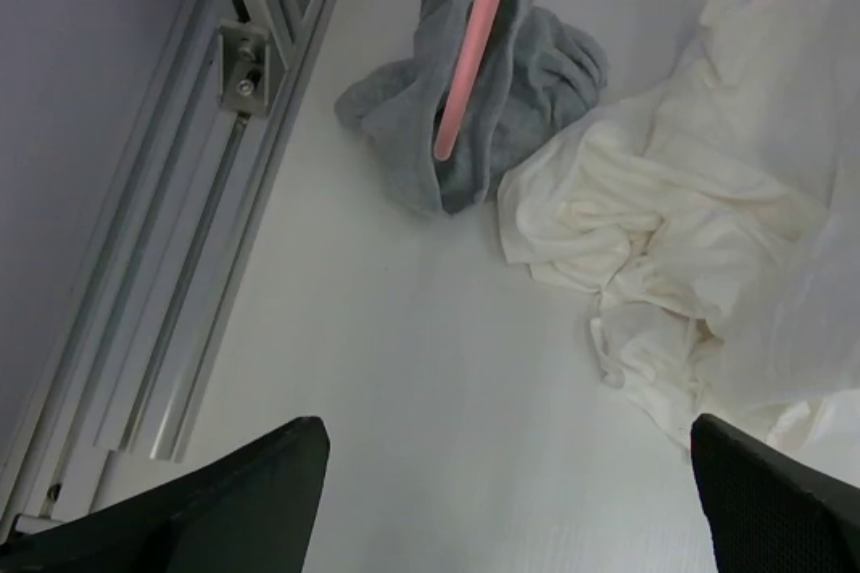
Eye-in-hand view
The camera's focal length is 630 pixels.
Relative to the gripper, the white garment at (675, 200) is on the right.
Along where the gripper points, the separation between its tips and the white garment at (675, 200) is 0.28 metres.
